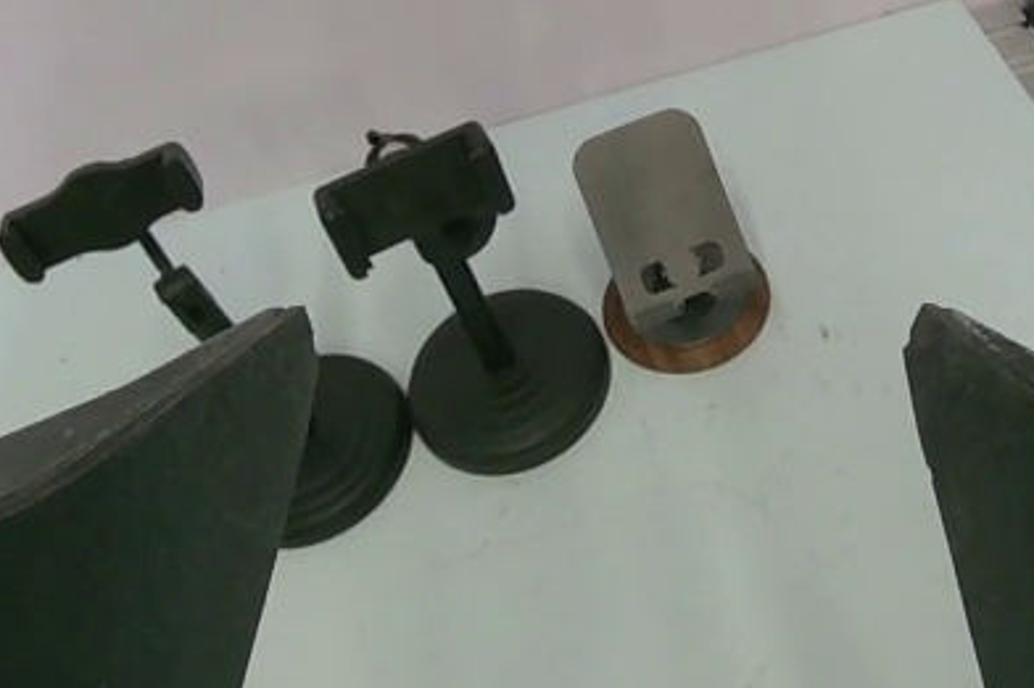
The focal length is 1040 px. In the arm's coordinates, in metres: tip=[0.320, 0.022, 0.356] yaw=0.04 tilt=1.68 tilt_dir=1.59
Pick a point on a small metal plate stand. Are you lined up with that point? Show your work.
Small metal plate stand: at (673, 222)
Going straight down, the gripper lands: below the image
Offset right in the image ~ -0.031 m
Offset up in the image ~ 0.271 m
Image right, in the arm's axes = (cos(yaw), sin(yaw)) = (cos(0.04), sin(0.04)) = (0.999, 0.040)
Image up, in the arm's axes = (-sin(yaw), cos(yaw)) = (-0.040, 0.999)
Move = offset right * image right + offset up * image up = -0.031 * (0.999, 0.040) + 0.271 * (-0.040, 0.999) = (-0.042, 0.269) m
Goal = tip + move = (0.320, 0.022) + (-0.042, 0.269) = (0.278, 0.291) m
Length of the move = sqrt((-0.042)**2 + 0.269**2) = 0.272 m
Lined up (within 0.02 m)? 0.272 >= 0.02, so no
